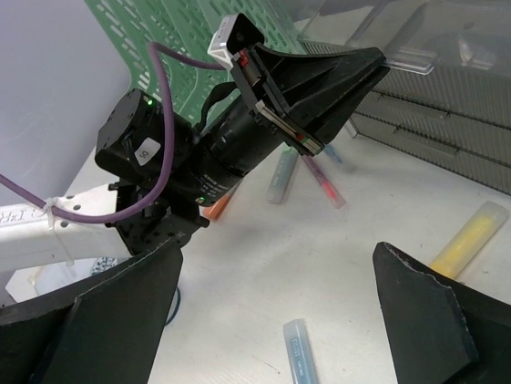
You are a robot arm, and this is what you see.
The blue highlighter at x=305, y=374 doesn't move. Which way, right or left, does the yellow highlighter at x=468, y=242 need to travel in the image to reach it?
[A] right
[B] left
[B] left

Image-space vertical direction needed to move the blue highlighter at x=305, y=374 onto the yellow highlighter at x=468, y=242: up or down?
[A] down
[B] up
[B] up

Would the fingertips end up beyond the yellow highlighter at x=468, y=242 if the gripper moved forward exactly 6 cm?
[A] No
[B] Yes
[A] No

